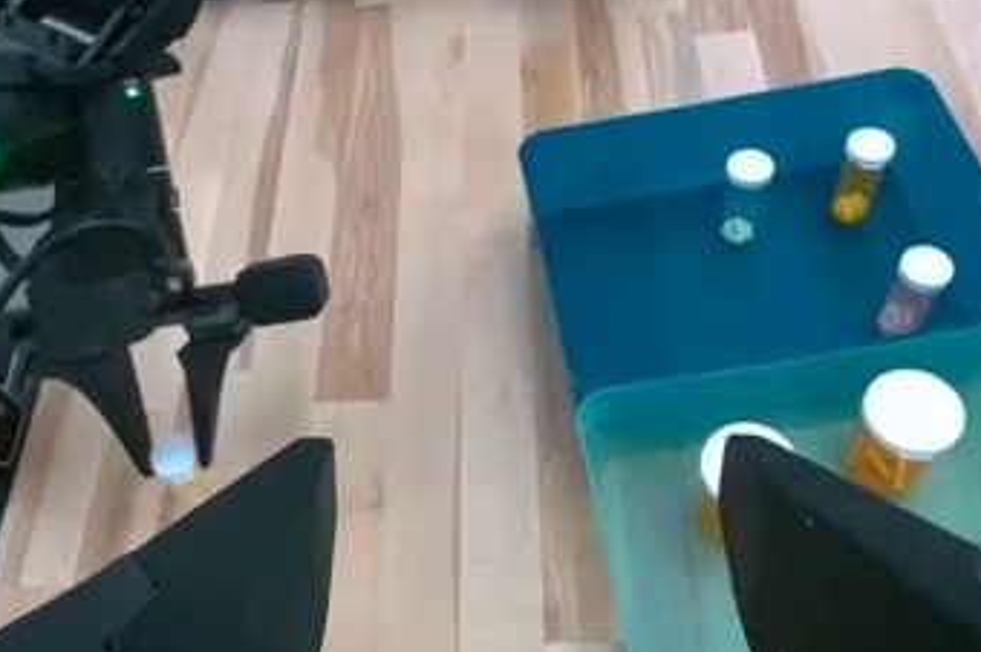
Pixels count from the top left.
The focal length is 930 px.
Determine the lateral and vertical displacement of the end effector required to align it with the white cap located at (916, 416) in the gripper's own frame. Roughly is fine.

The gripper should go 22 cm right and 14 cm down.

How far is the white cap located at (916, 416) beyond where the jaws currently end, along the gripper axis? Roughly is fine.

30 cm ahead.

